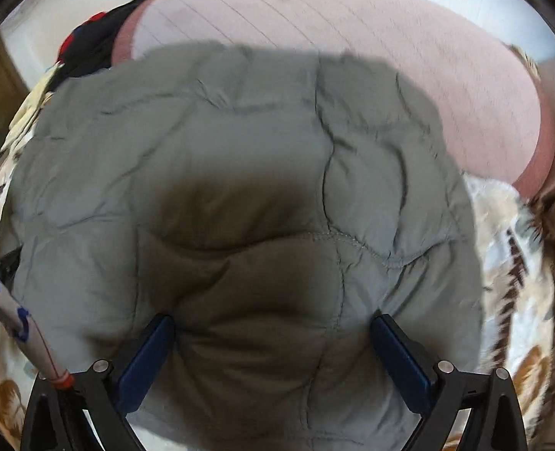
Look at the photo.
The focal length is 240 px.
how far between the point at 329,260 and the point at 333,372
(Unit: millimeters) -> around 52 millimeters
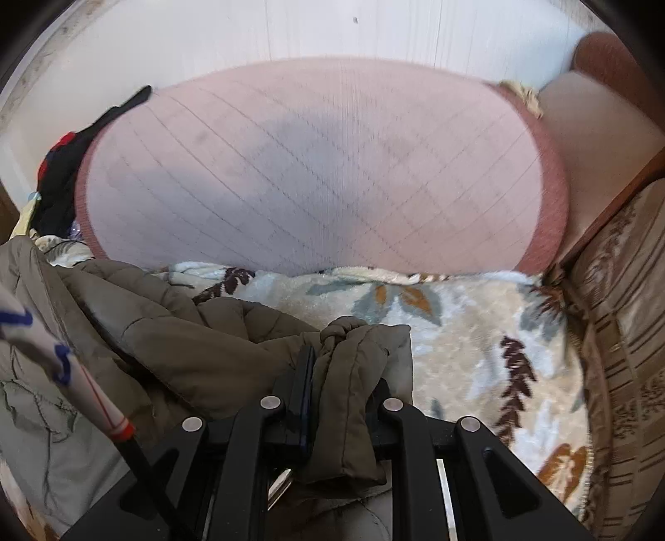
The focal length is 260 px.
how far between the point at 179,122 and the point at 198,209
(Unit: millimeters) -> around 114 millimeters
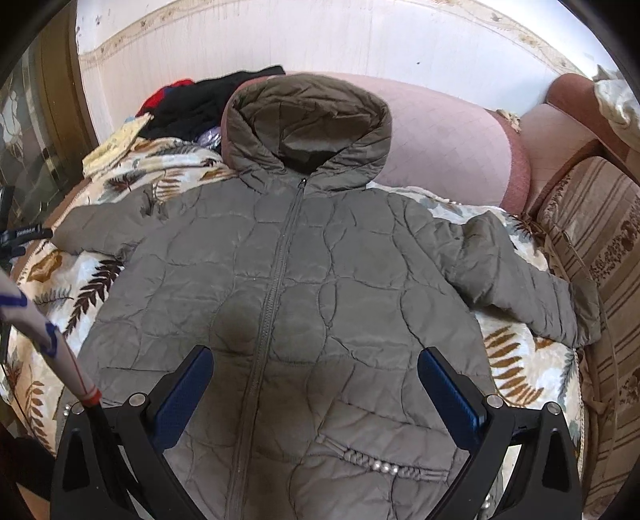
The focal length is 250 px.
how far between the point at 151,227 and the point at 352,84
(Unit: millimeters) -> around 368 millimeters
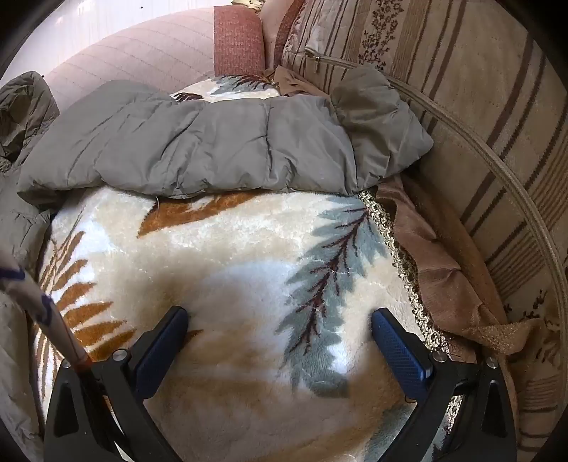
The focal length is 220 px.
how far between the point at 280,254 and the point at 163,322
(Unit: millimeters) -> around 72 millimeters
